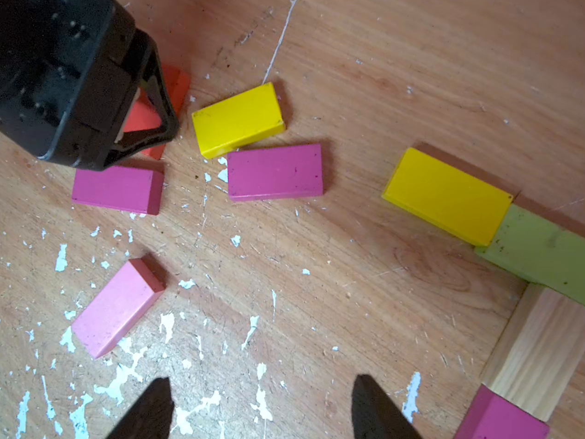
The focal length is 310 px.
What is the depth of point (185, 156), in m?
0.229
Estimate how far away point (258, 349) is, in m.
0.206
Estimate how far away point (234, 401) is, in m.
0.206
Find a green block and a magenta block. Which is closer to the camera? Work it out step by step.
Green block: at (548, 255), depth ~ 16.7 cm
Magenta block: at (280, 172), depth ~ 19.8 cm
Depths: 16.7 < 19.8
Closer: green block
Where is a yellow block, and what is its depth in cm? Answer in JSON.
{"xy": [437, 192], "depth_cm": 18.0}
